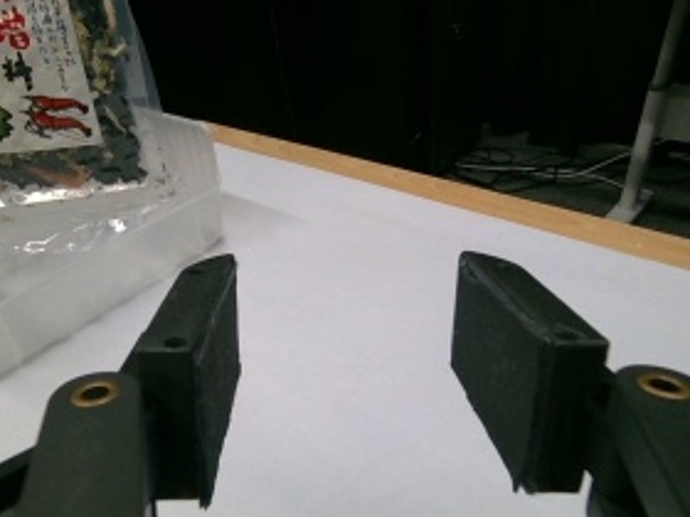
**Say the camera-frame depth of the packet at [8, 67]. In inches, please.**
Estimated at 12.3 inches.

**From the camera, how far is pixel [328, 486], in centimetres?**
It's about 24.8 centimetres away.

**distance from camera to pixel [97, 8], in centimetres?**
I'd estimate 31.3 centimetres.

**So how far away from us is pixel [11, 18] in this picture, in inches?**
Depth: 11.8 inches.

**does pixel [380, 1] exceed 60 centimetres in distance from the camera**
yes

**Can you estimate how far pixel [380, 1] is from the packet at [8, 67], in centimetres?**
I'd say 137.2 centimetres.

